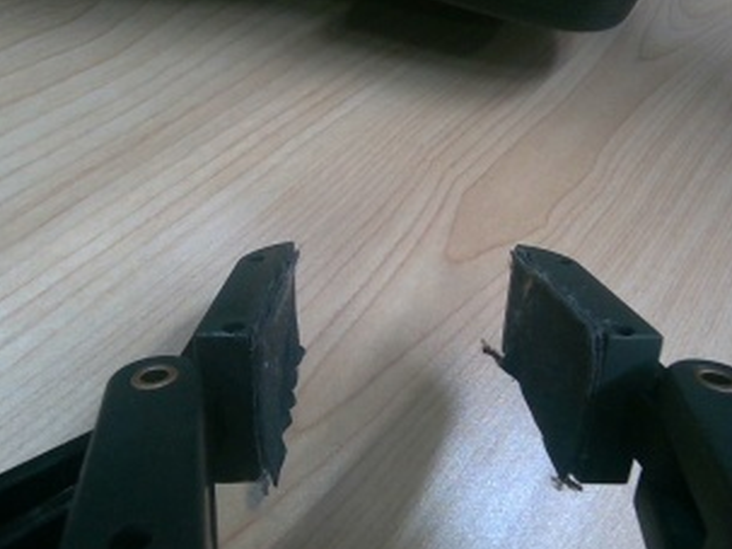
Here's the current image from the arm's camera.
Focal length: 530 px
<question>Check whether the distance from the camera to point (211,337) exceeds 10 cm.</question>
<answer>No.</answer>
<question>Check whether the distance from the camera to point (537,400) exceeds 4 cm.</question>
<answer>Yes.</answer>
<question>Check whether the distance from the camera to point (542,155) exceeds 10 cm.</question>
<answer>Yes.</answer>
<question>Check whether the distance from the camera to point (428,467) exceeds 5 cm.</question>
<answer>Yes.</answer>
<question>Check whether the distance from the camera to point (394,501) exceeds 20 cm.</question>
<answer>No.</answer>
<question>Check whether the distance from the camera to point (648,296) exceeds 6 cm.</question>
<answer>Yes.</answer>
